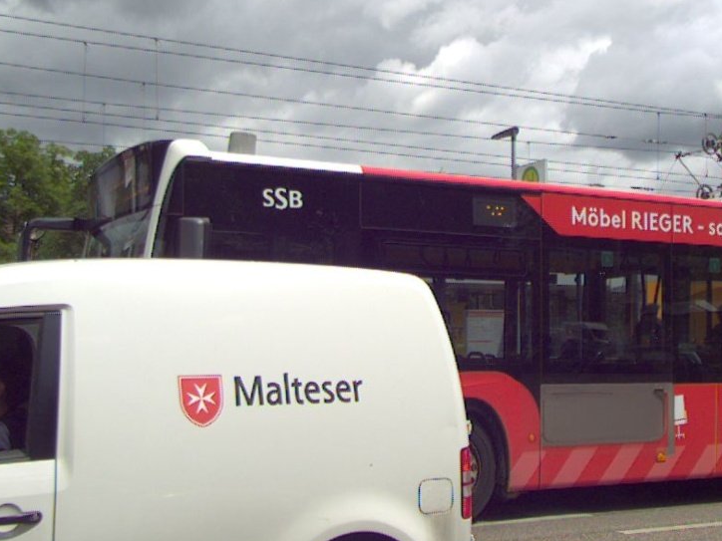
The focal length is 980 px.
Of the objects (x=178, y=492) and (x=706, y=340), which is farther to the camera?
(x=706, y=340)

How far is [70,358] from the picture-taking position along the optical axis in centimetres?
354

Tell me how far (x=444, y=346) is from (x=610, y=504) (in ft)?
18.1

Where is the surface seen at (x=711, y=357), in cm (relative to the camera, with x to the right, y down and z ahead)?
(430, 103, 1219)

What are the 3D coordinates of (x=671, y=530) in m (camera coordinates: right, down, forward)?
(2.45, 1.98, 7.74)

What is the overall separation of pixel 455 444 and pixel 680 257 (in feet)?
28.8

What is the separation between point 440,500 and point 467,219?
4.42 metres

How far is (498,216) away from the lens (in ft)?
27.4

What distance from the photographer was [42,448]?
3.35 meters

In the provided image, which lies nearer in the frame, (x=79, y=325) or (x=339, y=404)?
(x=79, y=325)

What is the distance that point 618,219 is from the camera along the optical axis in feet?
29.5

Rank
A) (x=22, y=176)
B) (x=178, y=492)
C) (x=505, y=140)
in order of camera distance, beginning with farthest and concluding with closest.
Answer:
(x=22, y=176), (x=505, y=140), (x=178, y=492)

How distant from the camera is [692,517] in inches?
334

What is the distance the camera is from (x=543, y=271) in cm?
1170

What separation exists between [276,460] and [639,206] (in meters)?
6.16

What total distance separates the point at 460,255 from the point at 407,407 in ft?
22.7

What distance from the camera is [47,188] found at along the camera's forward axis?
174 feet

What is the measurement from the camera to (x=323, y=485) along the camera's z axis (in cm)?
388

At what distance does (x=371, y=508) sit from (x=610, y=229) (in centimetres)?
558

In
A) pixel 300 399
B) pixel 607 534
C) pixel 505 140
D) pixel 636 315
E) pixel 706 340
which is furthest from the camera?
pixel 505 140

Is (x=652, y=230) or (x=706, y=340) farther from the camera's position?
(x=706, y=340)

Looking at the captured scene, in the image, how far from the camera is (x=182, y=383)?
3727 mm

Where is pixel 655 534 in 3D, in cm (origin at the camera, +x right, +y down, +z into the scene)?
(229, 198, 759)
